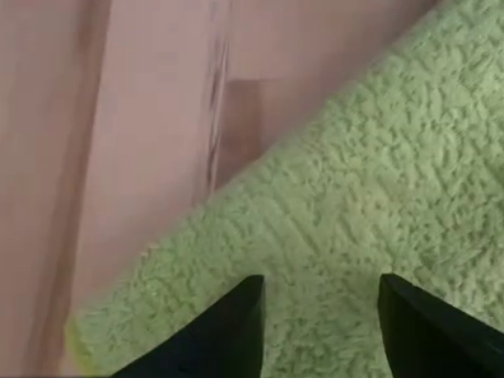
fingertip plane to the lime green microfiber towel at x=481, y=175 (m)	0.01
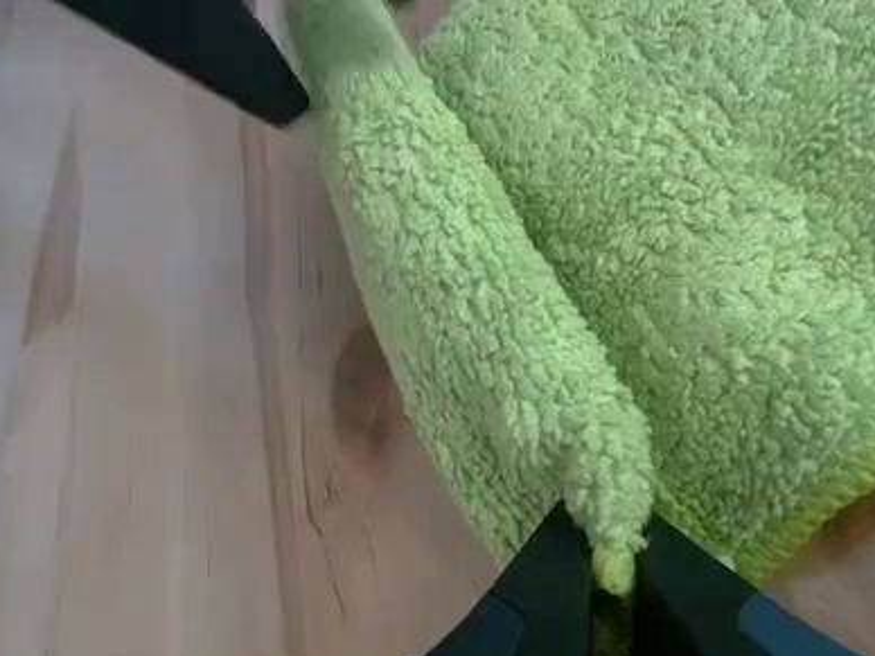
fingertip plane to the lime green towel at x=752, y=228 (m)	0.02
